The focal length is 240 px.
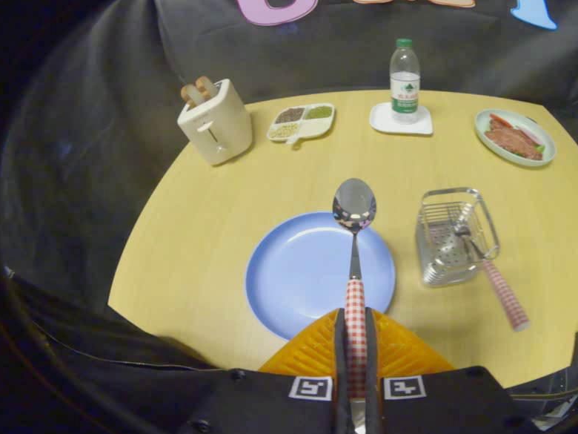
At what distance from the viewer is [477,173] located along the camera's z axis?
0.333 meters

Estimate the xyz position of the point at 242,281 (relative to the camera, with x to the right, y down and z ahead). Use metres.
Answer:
(-0.076, 0.111, 0.360)

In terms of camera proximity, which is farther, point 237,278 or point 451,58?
point 451,58

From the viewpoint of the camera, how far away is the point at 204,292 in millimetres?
370

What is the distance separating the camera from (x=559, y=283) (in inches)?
6.60

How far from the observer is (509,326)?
182 mm

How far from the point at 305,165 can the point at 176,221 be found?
1.013 feet

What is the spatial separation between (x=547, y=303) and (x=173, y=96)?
50.20 inches

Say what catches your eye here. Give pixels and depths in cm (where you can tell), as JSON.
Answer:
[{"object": "fork", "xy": [490, 266]}, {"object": "tabletop", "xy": [204, 222], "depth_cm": 46.3}, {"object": "water bottle", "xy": [404, 81]}, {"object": "blue plate", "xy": [293, 274], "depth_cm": 33.5}, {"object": "wire cutlery holder", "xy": [454, 236]}, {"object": "spoon", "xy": [354, 205], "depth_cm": 19.8}]

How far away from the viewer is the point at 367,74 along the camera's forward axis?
601 mm

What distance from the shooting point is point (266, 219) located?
416 millimetres

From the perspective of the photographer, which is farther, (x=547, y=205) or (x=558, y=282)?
(x=547, y=205)

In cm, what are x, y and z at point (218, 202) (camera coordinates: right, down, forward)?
(-14.5, -3.4, 48.3)

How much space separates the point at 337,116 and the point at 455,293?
516mm

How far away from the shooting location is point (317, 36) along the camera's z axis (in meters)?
0.527

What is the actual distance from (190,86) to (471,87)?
801 mm

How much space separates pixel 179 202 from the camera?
1.741 feet

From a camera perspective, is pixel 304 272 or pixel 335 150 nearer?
pixel 304 272
